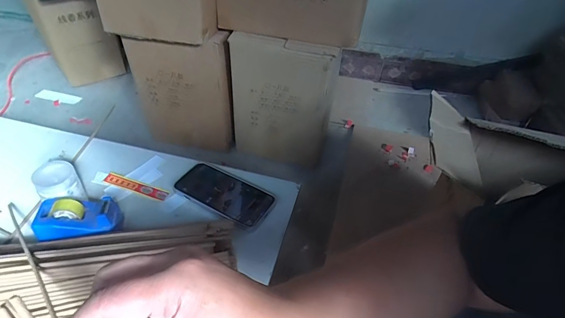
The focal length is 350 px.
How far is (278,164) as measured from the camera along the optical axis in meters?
1.253

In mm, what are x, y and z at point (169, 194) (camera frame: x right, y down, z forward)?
(-181, 58, 567)

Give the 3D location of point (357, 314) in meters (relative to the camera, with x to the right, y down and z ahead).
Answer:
(0.056, 0.115, 0.263)

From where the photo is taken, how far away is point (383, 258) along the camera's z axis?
12.66 inches

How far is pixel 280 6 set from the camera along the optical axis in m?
1.010

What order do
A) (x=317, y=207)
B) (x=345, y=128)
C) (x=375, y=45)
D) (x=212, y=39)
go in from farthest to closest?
(x=375, y=45) → (x=345, y=128) → (x=317, y=207) → (x=212, y=39)

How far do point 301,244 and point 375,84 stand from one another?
3.168ft

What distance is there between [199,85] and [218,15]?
223 mm

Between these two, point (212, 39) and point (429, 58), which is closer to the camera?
point (212, 39)

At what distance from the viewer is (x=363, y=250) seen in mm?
327

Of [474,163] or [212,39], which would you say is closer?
[474,163]

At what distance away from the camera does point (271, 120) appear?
1164 mm

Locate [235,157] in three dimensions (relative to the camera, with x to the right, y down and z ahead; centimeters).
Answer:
(-17.0, -0.5, 128.4)

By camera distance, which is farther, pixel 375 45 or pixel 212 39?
pixel 375 45

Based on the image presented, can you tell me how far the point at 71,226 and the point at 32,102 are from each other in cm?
136.5

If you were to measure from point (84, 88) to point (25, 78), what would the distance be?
0.268m

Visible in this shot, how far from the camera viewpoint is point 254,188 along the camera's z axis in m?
0.575

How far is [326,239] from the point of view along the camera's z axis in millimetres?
1056

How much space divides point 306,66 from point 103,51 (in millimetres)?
1032

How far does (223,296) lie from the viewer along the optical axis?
0.658ft

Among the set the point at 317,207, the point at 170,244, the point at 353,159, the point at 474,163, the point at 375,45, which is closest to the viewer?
the point at 170,244

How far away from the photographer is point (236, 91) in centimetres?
112.7

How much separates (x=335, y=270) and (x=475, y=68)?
1597 mm
